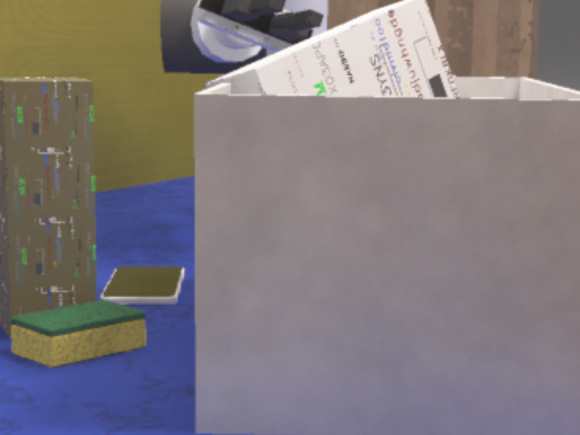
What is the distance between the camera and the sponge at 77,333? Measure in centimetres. Approx. 92.5 cm
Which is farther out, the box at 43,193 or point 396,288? The box at 43,193
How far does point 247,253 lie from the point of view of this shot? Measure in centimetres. Approx. 74.6 cm
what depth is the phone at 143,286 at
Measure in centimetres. Approx. 116.7 cm
